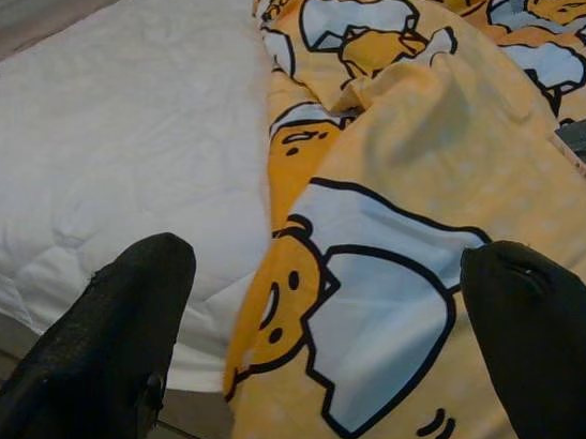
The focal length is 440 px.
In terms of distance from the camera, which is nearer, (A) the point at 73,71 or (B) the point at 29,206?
(B) the point at 29,206

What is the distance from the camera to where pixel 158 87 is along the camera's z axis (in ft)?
2.338

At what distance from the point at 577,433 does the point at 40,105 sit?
0.908 meters

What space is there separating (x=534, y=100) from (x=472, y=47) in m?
0.084

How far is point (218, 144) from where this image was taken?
0.516 metres

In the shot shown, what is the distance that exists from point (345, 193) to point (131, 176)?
31.0 centimetres

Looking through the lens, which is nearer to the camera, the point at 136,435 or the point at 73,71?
the point at 136,435

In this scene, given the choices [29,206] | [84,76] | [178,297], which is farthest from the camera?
[84,76]

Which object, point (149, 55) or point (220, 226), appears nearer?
point (220, 226)

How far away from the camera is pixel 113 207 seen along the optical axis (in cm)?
48.6

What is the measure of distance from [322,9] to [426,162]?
0.297m

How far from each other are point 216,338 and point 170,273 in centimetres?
30.1

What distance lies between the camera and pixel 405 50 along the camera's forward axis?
1.640ft

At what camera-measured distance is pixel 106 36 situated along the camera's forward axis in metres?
1.053

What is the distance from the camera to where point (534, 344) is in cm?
7.5

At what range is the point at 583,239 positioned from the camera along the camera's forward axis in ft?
0.919

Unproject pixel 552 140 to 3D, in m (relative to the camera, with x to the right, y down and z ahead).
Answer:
(0.205, -0.062, 0.348)

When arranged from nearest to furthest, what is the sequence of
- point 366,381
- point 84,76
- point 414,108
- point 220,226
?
point 366,381
point 414,108
point 220,226
point 84,76

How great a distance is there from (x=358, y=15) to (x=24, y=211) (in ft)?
1.537

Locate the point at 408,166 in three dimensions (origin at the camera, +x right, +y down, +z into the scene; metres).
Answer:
(0.084, -0.038, 0.321)

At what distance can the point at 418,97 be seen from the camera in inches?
13.66

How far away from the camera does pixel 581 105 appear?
1.249 feet

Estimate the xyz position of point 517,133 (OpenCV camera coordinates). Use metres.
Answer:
(0.183, -0.070, 0.359)
